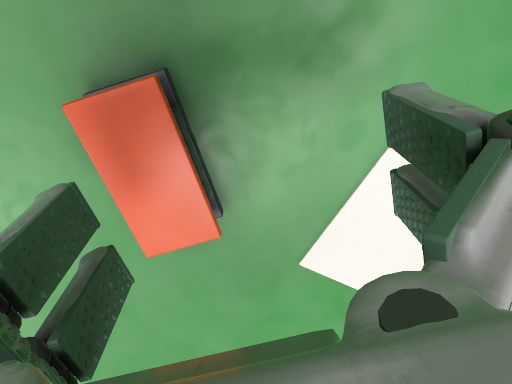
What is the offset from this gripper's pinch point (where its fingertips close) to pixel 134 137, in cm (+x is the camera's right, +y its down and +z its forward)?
(-5.8, -3.0, 4.5)

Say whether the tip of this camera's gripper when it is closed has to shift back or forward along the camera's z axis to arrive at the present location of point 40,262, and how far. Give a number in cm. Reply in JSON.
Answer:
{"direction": "back", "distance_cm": 3.2}

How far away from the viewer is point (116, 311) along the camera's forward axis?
0.128 metres

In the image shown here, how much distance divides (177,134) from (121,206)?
0.055 m

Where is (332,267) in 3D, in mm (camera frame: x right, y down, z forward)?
(59, 59, 261)

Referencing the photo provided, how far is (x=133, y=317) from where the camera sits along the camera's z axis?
0.919 feet

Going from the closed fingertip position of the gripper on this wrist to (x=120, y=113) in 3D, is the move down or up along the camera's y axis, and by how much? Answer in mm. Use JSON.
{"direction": "up", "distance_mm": 41}

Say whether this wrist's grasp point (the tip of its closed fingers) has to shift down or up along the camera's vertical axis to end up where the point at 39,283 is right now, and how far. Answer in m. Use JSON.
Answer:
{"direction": "down", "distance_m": 0.024}

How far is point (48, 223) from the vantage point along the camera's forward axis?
10.5 cm

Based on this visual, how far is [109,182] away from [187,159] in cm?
4.5

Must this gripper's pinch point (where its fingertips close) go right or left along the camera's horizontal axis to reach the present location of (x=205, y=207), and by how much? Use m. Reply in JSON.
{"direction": "left", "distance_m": 0.024}

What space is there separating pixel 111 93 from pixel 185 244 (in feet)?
0.312

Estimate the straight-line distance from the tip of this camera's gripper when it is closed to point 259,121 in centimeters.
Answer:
9.0

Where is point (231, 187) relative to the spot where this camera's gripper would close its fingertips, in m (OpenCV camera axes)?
(-0.011, -0.005, 0.098)

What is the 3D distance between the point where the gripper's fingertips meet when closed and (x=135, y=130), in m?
0.079

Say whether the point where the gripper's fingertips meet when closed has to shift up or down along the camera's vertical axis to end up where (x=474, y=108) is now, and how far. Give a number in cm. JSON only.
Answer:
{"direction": "up", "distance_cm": 2.2}

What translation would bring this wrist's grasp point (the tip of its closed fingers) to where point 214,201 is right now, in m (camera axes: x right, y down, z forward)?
(-0.022, 0.004, 0.093)

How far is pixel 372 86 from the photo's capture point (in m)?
0.199

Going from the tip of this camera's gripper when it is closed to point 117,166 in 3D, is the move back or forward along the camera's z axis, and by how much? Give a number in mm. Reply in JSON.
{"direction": "forward", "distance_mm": 52}

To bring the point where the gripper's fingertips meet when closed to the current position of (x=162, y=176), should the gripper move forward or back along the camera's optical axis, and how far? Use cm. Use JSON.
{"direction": "forward", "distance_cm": 5.6}
